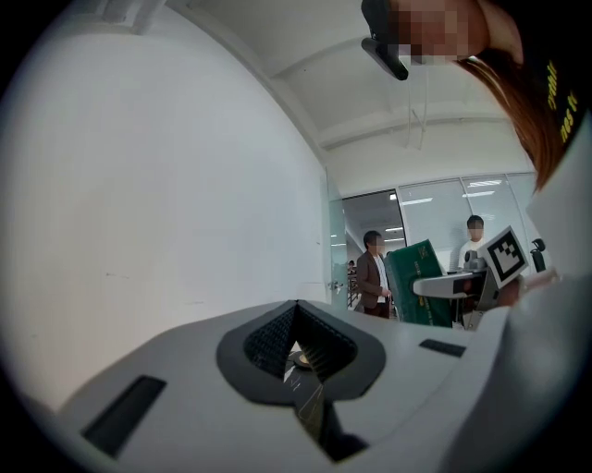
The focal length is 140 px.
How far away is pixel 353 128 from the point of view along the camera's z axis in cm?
185.8

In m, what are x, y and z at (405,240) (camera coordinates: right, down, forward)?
(1.486, 0.085, 1.612)

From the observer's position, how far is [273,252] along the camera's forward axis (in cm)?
77.0

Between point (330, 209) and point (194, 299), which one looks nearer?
point (194, 299)

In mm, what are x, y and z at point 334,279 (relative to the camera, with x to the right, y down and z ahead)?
(376, 445, 1311)

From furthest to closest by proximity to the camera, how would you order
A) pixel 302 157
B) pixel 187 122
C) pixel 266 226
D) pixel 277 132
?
pixel 302 157 → pixel 277 132 → pixel 266 226 → pixel 187 122

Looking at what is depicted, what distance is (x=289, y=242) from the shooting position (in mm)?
918

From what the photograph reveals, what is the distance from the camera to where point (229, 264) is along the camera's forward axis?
0.532 meters

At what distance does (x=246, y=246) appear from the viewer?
2.022 feet

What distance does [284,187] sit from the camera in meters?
0.927

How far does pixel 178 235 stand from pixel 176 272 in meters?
0.119

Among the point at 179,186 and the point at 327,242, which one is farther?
the point at 327,242

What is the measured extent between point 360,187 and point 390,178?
510 mm

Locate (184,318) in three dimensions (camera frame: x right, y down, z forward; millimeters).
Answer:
(-367, 277, 346)

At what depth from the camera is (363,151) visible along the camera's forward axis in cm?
215.2

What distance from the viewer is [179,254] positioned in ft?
1.225

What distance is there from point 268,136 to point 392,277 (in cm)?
103.0

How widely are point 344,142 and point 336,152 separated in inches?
10.11

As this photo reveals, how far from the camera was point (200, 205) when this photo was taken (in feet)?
1.467

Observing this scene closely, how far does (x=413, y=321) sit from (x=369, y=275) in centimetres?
144.6

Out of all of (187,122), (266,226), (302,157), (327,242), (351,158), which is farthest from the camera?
(351,158)

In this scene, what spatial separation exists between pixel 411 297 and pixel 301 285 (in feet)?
2.828
